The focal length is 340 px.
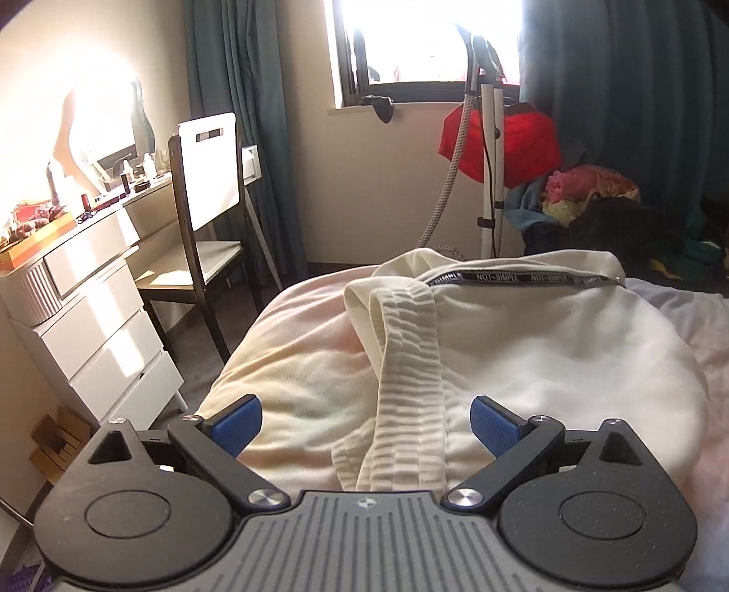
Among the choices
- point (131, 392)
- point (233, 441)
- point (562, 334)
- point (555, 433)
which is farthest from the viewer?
point (131, 392)

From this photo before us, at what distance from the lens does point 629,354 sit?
0.671 ft

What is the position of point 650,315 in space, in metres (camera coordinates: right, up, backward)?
(0.253, 0.002, -0.227)

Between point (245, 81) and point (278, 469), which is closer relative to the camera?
point (278, 469)

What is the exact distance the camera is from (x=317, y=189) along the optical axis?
1.54 meters

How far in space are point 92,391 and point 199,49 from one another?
154.4cm

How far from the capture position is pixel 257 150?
1.33 meters

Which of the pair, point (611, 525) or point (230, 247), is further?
point (230, 247)

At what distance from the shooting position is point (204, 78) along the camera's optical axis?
1.18m

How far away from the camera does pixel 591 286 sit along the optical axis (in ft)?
0.88

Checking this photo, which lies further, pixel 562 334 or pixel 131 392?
pixel 131 392

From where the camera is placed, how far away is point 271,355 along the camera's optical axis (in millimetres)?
347

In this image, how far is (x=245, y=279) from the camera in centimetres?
176.4

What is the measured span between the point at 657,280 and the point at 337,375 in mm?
969

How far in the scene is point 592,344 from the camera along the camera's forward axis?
0.22 meters

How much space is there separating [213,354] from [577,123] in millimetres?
1738

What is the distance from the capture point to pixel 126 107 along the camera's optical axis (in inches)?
36.45

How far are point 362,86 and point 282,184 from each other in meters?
0.60

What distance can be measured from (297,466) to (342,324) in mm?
166

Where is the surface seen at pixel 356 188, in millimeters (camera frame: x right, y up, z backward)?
(-55, 591, -1483)

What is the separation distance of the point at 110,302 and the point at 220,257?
468 millimetres

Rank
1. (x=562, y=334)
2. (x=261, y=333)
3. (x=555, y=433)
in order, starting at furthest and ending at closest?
(x=261, y=333), (x=562, y=334), (x=555, y=433)

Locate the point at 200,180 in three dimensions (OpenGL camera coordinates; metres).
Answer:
(-0.525, 0.427, -0.902)
